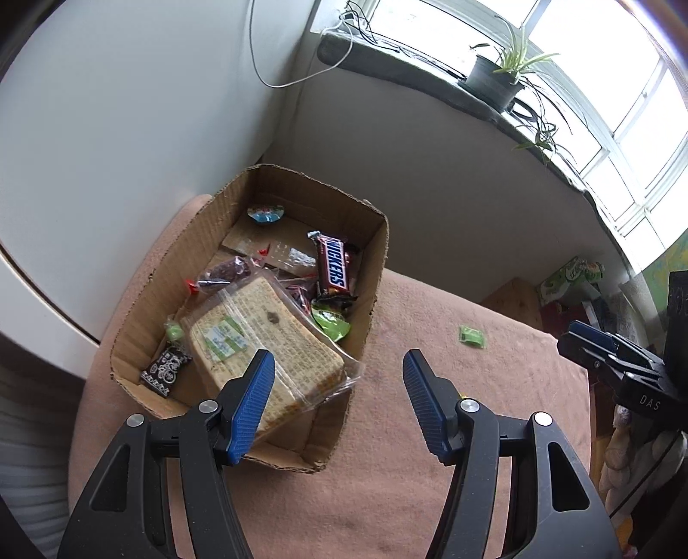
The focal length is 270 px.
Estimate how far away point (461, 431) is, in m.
0.067
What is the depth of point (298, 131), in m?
0.590
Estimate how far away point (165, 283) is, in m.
0.186
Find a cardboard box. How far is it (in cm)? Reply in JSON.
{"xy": [379, 258], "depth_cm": 25.8}
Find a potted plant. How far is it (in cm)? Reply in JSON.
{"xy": [495, 84], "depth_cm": 42.1}
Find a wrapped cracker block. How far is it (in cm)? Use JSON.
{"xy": [267, 340], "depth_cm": 17.2}
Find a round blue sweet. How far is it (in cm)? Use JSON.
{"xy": [265, 214], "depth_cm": 27.4}
